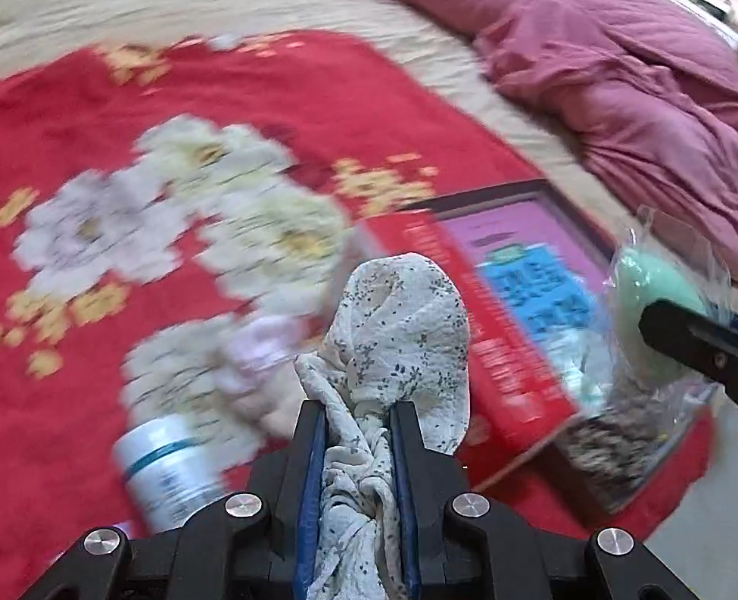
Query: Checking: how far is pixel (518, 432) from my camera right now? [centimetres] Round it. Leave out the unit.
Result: 23
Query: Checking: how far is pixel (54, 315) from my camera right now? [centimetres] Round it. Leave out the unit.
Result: 29
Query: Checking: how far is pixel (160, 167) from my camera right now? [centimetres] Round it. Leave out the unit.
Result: 41
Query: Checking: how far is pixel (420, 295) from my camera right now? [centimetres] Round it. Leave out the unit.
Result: 13
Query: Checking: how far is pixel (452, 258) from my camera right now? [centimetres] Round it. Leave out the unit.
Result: 30
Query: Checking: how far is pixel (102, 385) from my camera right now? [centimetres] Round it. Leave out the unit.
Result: 27
